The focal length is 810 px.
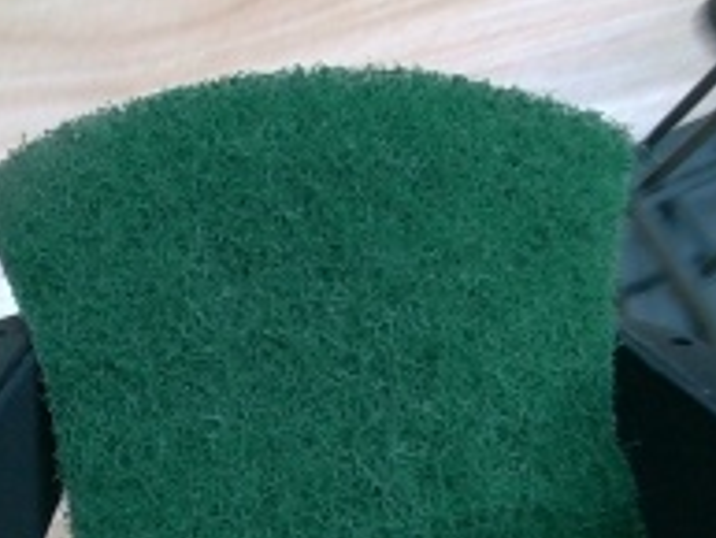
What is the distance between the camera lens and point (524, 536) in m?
0.074

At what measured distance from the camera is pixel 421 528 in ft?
0.235

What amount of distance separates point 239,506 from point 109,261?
25mm

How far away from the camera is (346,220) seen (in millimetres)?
75

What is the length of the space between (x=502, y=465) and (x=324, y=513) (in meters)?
0.017

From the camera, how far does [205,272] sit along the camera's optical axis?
0.238 feet

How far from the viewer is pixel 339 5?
0.248m

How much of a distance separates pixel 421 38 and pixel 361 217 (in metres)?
0.186

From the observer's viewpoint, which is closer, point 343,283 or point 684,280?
point 343,283

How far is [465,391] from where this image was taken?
7.5 cm

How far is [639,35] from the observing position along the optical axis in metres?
0.267

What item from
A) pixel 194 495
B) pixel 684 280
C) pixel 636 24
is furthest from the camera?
pixel 636 24

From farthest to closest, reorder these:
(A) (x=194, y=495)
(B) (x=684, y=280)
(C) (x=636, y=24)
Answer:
(C) (x=636, y=24), (B) (x=684, y=280), (A) (x=194, y=495)

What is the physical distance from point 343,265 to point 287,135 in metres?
0.013

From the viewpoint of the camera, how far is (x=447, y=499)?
72mm

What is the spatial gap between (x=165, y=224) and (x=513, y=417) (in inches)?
1.44

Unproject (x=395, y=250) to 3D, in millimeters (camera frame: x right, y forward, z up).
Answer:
(3, 75, 2)

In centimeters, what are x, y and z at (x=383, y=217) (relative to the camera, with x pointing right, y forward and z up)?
(0.2, 7.6, 0.5)

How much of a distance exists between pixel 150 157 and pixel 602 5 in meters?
0.228

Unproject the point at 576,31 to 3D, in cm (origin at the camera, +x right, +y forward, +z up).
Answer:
(6.6, 26.3, 7.2)

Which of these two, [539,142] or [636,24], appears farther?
[636,24]

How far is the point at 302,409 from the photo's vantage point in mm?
72
